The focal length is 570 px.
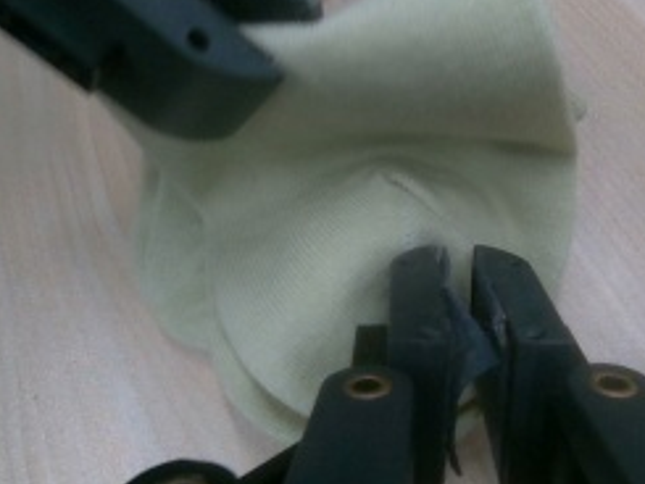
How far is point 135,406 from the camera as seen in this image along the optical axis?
0.130 metres

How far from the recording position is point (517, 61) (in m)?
0.070

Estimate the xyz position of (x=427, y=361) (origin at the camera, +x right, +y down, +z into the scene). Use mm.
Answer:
(13, 14, 68)

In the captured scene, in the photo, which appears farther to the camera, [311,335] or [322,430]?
[311,335]

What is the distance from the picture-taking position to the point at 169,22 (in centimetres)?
7.5

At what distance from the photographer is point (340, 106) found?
7.9cm

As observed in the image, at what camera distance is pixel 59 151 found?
0.548ft

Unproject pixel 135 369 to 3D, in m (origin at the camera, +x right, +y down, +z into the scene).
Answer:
(-0.041, 0.029, 0.134)

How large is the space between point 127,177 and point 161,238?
2.4cm

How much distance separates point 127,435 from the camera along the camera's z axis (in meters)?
0.128

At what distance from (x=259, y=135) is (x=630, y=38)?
0.108 metres

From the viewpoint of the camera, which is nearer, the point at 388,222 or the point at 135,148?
the point at 388,222

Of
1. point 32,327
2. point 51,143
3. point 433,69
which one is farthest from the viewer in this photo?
point 51,143

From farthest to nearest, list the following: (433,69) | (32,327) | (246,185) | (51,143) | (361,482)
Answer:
(51,143) > (32,327) > (246,185) > (433,69) > (361,482)

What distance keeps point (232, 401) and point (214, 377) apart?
1.0cm

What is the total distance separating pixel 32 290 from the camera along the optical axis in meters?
0.149

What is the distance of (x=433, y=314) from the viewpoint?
7.3 centimetres

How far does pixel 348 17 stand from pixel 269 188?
1.28 inches

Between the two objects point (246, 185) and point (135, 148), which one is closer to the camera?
point (246, 185)

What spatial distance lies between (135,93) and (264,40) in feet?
0.066

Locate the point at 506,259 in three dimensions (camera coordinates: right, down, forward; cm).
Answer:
(2.8, 0.3, 8.5)

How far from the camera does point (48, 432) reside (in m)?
0.132

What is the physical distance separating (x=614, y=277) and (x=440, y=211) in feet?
0.154
